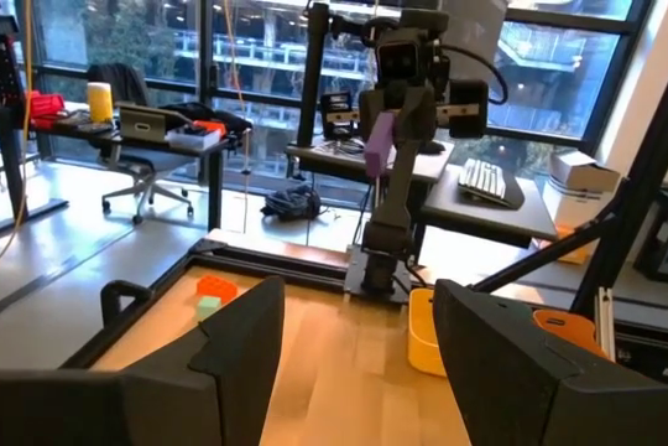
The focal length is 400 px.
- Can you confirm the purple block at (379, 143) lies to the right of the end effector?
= yes
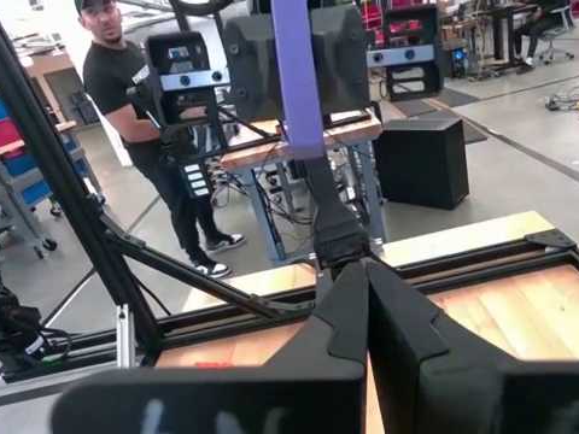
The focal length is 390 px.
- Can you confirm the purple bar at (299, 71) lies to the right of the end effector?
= no
